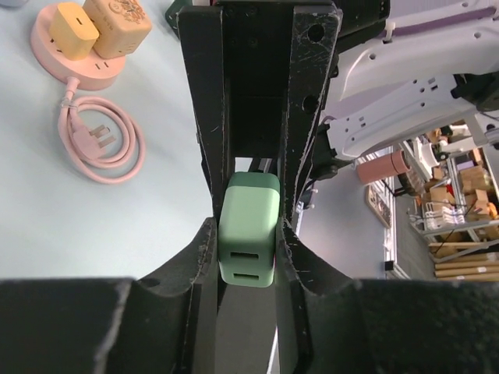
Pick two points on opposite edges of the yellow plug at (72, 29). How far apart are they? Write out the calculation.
Real size ≈ 4.8 cm
Edge pixels: (54, 42), (89, 19)
Size in the image = √((89 − 54)² + (42 − 19)²) = 42 px
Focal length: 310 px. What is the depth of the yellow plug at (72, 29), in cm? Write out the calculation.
Distance = focal length × real size ÷ size in the image = 310 × 4.8 ÷ 42 = 35.4 cm
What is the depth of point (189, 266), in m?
0.09
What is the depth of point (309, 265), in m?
0.09
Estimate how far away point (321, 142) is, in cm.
51.4
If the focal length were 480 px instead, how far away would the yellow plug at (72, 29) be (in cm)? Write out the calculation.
Distance = focal length × real size ÷ size in the image = 480 × 4.8 ÷ 42 = 54.9 cm
